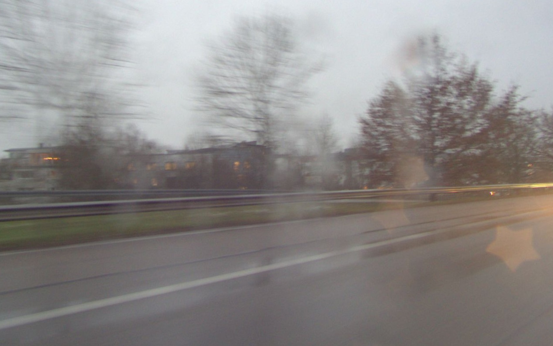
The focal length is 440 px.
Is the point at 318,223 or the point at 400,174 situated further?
the point at 400,174

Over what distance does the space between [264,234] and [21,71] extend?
280 inches

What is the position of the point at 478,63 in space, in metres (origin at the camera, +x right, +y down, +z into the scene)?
(14.31, -7.61, 33.59)

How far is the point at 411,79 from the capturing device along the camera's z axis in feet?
116

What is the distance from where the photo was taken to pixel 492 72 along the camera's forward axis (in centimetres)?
3160

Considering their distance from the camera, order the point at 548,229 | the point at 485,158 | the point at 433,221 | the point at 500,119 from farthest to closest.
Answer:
the point at 485,158 > the point at 500,119 > the point at 433,221 > the point at 548,229

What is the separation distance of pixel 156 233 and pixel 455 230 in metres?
7.38

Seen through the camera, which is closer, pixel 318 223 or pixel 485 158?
pixel 318 223

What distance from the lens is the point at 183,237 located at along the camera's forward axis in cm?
926

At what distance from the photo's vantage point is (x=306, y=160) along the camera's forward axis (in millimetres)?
54510

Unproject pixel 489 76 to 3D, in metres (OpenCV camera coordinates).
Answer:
(14.34, -6.35, 32.03)

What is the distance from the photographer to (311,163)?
51861 millimetres

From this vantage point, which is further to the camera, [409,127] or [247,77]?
[409,127]

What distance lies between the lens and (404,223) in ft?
42.5

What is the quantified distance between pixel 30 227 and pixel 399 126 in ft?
88.8

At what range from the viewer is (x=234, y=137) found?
1767 centimetres

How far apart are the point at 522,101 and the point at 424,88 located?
263 inches

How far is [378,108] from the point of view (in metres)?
36.0

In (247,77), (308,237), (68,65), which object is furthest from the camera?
(247,77)

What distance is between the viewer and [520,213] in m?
16.7

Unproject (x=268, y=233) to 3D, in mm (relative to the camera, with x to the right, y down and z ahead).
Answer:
(-217, 1359, 10373)

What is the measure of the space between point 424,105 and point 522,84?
7.10 meters

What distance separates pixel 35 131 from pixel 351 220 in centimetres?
923
